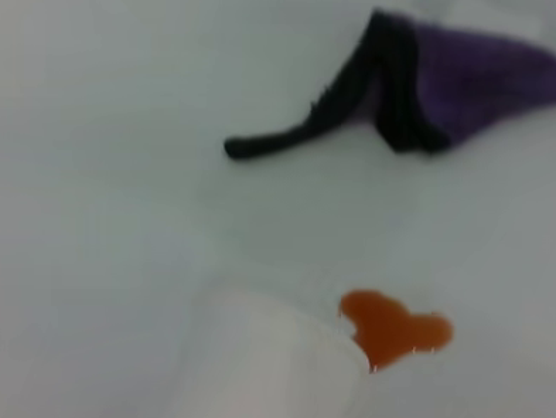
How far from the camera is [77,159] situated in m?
0.463

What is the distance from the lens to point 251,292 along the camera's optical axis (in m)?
0.404

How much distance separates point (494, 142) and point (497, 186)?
30mm

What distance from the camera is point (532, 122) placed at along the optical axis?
46.0 cm

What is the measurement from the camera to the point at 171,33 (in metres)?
0.523

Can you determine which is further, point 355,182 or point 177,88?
point 177,88

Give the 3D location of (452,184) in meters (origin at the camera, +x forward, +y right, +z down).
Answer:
(0.437, 0.087, -0.012)

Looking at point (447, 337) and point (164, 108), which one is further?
point (164, 108)

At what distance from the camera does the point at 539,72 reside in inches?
18.08

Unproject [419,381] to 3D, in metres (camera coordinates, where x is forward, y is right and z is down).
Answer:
(0.371, 0.060, 0.074)

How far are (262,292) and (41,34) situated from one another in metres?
0.238

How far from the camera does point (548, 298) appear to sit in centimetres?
39.4

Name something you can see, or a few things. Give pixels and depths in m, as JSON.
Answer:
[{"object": "stains", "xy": [395, 326], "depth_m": 0.387}, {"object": "rag", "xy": [477, 80], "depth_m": 0.457}]

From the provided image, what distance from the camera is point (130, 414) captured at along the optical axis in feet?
1.209

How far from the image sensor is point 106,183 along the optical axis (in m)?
0.451

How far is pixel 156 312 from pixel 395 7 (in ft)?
0.808

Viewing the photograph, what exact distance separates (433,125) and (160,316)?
0.553ft

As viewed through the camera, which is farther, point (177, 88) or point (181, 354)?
point (177, 88)
